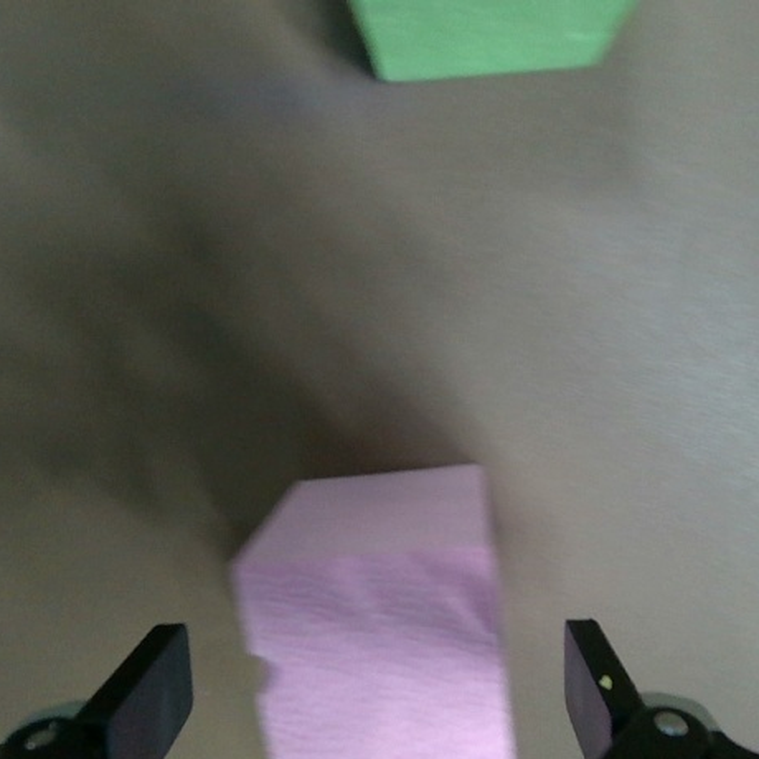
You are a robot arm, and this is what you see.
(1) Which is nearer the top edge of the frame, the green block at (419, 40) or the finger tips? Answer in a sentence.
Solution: The green block at (419, 40) is closer to the top edge than the finger tips.
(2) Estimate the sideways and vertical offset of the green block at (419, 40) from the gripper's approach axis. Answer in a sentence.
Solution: Aligning the claw with the green block at (419, 40) in the gripper's own frame takes 10 mm to the right and 146 mm up.
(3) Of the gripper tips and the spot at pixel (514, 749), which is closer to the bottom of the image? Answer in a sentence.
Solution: The spot at pixel (514, 749) is closer to the bottom edge than the gripper tips.
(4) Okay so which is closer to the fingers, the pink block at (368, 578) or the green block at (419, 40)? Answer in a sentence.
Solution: Measured against the pink block at (368, 578) and the green block at (419, 40), the gripper tips sit closer to the pink block.
